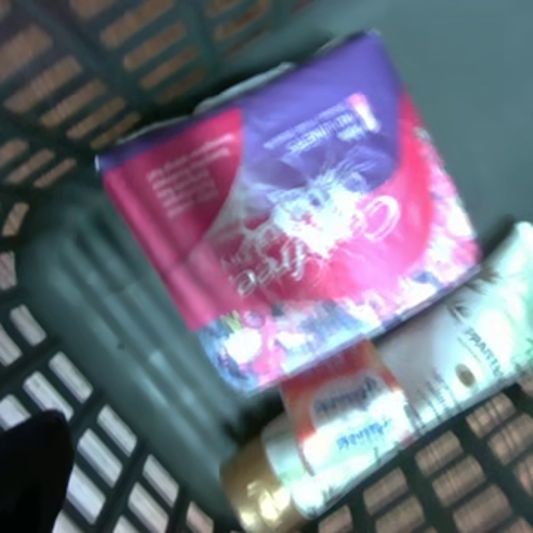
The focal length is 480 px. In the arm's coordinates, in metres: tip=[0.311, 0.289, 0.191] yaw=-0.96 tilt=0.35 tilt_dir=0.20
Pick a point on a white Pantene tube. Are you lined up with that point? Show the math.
White Pantene tube: pixel (507, 323)
Where the gripper would land: (274, 310)
Offset right in the picture ≈ 0.121 m
Offset up in the picture ≈ -0.014 m
Picture right, in the arm's axes = (cos(yaw), sin(yaw)) = (cos(-0.96), sin(-0.96)) = (0.574, -0.819)
Picture up, in the arm's axes = (-sin(yaw), cos(yaw)) = (0.819, 0.574)
Move = offset right × picture right + offset up × picture up = 0.121 × (0.574, -0.819) + (-0.014) × (0.819, 0.574) = (0.058, -0.107) m
New position = tip + move = (0.311, 0.289) + (0.058, -0.107) = (0.369, 0.182) m
Distance to move = √(0.058² + (-0.107)²) = 0.122 m
Lined up (within 0.02 m)? 0.122 ≥ 0.02, so no
